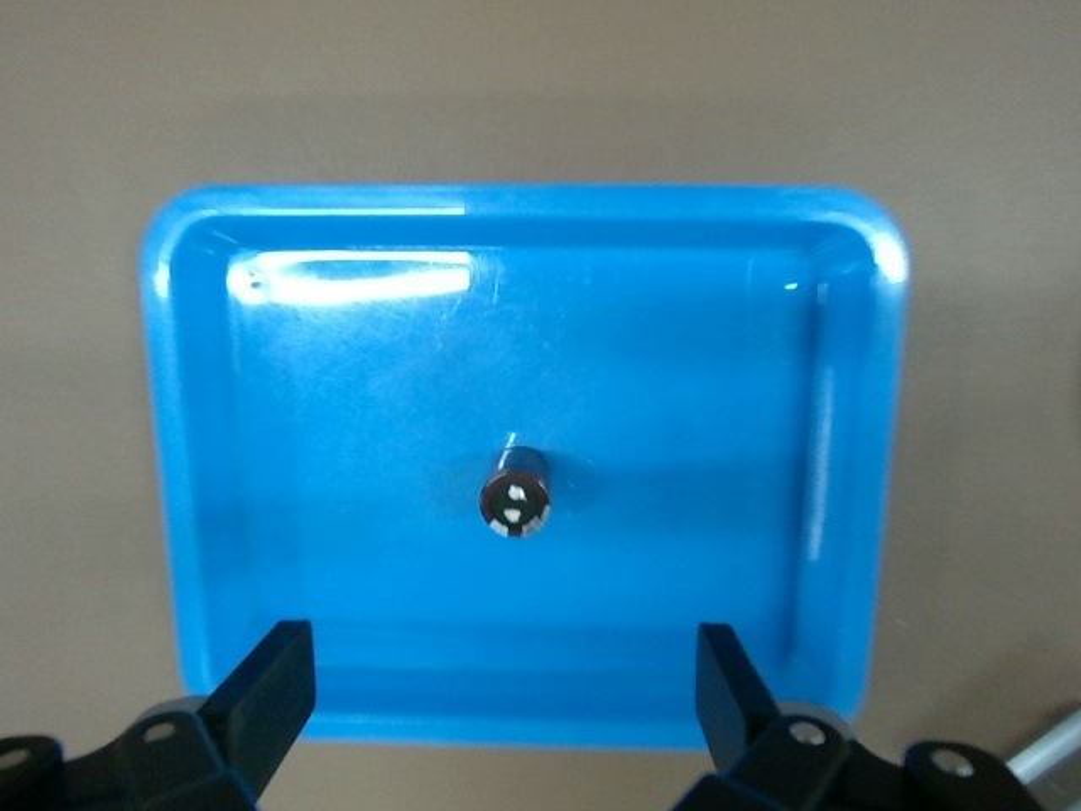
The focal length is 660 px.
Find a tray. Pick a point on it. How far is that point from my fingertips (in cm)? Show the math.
Where the fingertips would meet: pixel (504, 660), depth ≈ 16.4 cm
Tray: pixel (188, 506), depth ≈ 30.4 cm
Ahead = object depth - fingertip depth = 30.4 - 16.4 = 14.0 cm
Right of the fingertips ≈ -15.7 cm
Down from the fingertips ≈ -1.9 cm
Distance = √(ahead² + right² + down²) = √(14.0² + (-15.7)² + (-1.9)²) = 21.1 cm
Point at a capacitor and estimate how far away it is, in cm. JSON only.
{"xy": [516, 500], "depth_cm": 28.5}
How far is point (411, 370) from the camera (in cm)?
32.0
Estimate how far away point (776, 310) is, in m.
0.312
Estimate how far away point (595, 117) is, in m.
0.298
